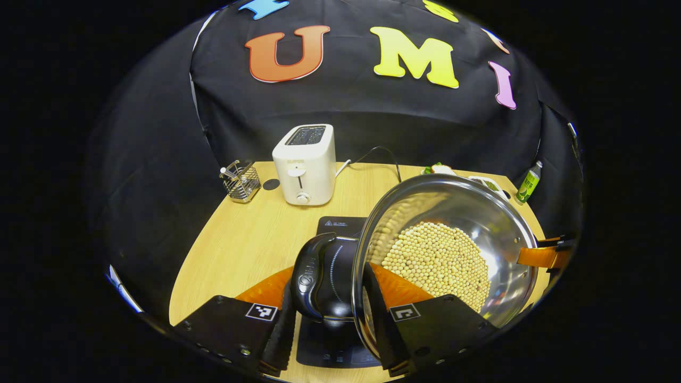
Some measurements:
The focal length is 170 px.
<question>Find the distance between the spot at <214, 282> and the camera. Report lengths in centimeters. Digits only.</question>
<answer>22.9</answer>
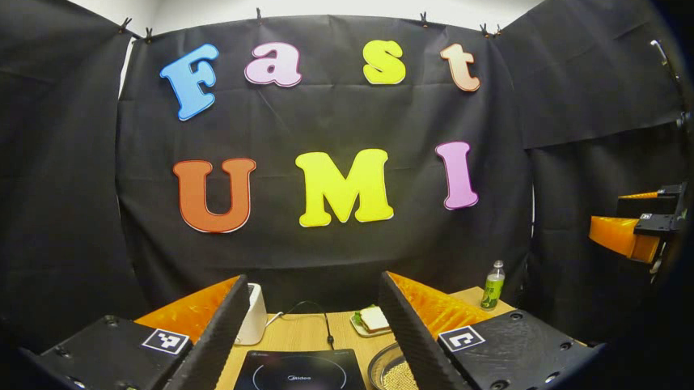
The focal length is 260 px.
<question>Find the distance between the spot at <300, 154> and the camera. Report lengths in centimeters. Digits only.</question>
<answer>85.7</answer>
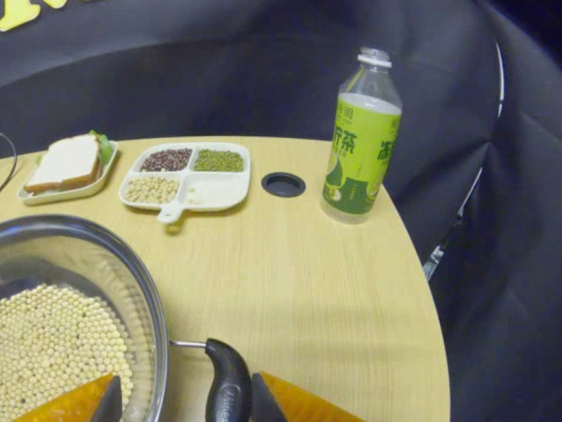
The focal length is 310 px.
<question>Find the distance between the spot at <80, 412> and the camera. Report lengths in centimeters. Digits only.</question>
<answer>6.7</answer>
